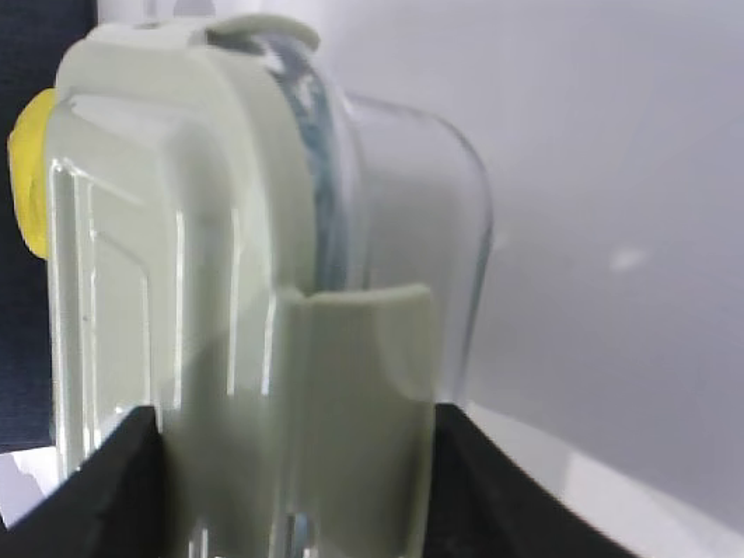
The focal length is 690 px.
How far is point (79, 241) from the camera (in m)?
0.146
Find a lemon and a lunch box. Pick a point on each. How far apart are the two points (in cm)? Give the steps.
Lemon: pixel (31, 170), depth ≈ 25.1 cm
Lunch box: pixel (213, 276), depth ≈ 9.7 cm
Difference across the image ≈ 9.6 cm
Depth difference = 25.1 - 9.7 = 15.4 cm
Total distance = sqrt(difference across the image^2 + depth difference^2) = sqrt(9.6^2 + 15.4^2) = 18.1 cm
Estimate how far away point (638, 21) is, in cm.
10.2
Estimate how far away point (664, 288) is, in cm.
10.4
